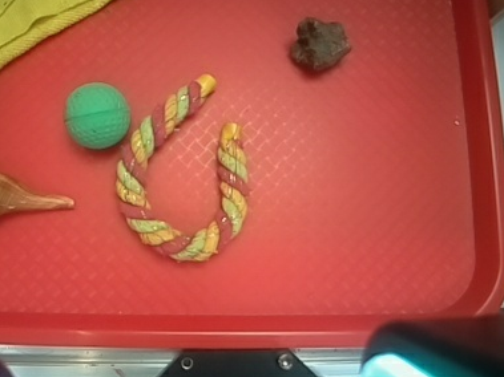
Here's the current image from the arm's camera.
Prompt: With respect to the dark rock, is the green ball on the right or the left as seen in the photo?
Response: Left

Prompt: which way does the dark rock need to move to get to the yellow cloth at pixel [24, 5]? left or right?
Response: Left

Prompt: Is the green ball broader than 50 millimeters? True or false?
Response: False

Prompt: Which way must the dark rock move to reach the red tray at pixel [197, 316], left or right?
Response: Left

